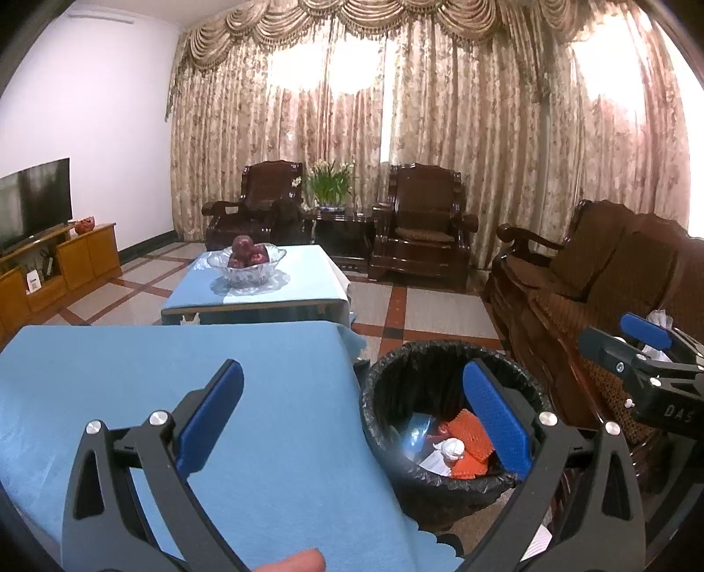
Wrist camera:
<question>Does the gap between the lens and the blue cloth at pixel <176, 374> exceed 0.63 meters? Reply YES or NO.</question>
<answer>NO.</answer>
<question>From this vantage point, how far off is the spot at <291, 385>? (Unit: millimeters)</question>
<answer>Around 455 millimeters.</answer>
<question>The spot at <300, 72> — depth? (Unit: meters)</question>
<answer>Around 2.29 meters.</answer>
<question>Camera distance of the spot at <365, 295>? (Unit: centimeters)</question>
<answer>Around 196 centimeters.</answer>
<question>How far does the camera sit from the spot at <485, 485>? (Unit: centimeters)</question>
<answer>Around 24 centimeters.</answer>
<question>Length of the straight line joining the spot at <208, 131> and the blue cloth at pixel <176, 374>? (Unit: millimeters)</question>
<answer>Around 3578 millimeters.</answer>
